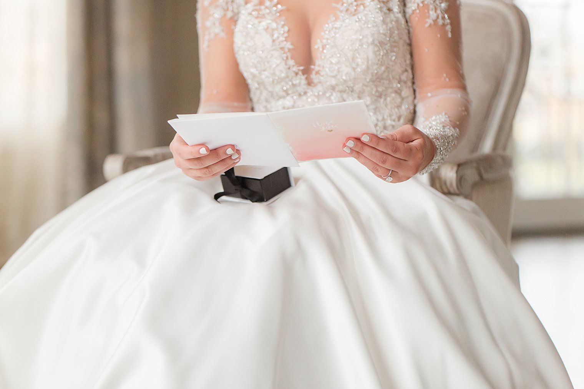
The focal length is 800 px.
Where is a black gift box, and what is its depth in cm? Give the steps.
Pixel: (254, 186)
Edges: (215, 194), (291, 182)
Apparent size = √((291 - 215)² + (194 - 182)²) = 77 px
Actual size ≈ 9.5 cm
Distance = focal length · actual size / apparent size = 800 · 9.5 / 77 = 98.7 cm
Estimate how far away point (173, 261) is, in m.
0.863
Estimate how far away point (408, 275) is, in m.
0.880
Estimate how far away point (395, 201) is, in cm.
99.2
